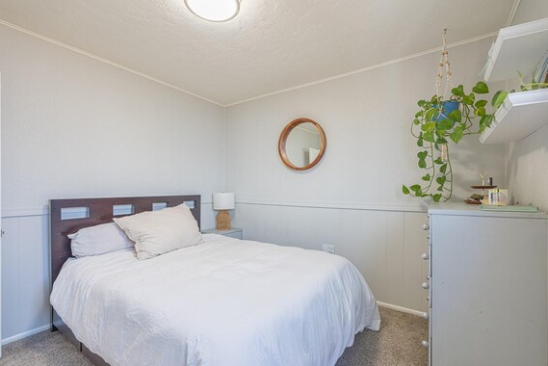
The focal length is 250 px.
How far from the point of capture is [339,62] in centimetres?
256

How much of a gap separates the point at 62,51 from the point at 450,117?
10.5ft

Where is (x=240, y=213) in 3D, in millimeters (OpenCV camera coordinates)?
(-499, 442, 3631)

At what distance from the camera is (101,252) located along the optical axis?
6.62ft

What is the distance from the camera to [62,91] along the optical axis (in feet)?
7.07

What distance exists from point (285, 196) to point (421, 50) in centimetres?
201

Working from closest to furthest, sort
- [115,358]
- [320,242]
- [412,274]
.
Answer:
[115,358], [412,274], [320,242]

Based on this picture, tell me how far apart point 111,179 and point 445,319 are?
2876 mm

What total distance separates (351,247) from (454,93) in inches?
65.3

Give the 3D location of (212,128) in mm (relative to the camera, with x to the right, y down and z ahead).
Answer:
(-902, -786, 3621)

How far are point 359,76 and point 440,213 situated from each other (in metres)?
1.85

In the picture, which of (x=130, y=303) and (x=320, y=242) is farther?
(x=320, y=242)

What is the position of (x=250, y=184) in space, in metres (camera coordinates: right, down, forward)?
(-0.34, 0.02, 3.54)

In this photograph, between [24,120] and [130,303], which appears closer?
[130,303]

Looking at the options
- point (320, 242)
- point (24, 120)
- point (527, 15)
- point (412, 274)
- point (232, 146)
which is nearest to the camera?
point (527, 15)

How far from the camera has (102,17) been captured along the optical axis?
183 centimetres

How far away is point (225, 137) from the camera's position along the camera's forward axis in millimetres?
3811

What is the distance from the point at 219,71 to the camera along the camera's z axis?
2.71 meters

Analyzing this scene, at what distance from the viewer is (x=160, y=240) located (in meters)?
2.09

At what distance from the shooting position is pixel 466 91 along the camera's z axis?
7.46 feet

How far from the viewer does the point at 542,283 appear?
3.88 ft

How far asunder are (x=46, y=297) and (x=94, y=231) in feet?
2.26
